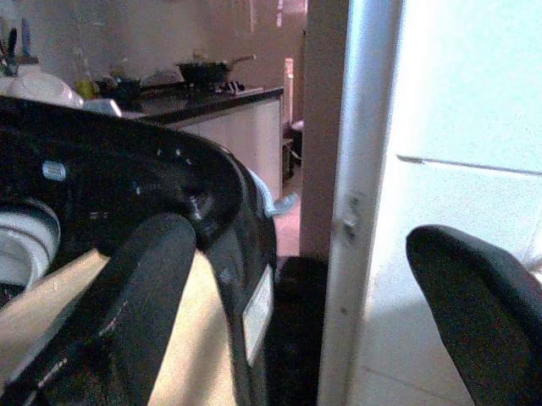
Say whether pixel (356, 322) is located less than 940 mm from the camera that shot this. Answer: yes
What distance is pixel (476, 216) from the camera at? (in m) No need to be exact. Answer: 0.30 m
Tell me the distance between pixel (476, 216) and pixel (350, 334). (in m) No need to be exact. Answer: 0.21 m
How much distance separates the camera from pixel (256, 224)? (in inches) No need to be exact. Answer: 11 in
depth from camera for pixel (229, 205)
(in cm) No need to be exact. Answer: 26 cm
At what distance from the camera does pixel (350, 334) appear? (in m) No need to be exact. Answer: 0.42 m
